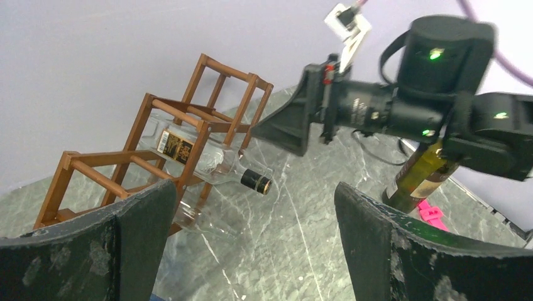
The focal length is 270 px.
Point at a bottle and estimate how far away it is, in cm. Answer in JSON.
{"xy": [426, 170], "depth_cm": 50.2}
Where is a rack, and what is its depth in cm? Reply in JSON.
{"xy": [71, 162], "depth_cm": 37.0}
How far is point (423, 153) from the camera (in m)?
0.500
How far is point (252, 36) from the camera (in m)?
0.681
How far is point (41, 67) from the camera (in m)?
0.471
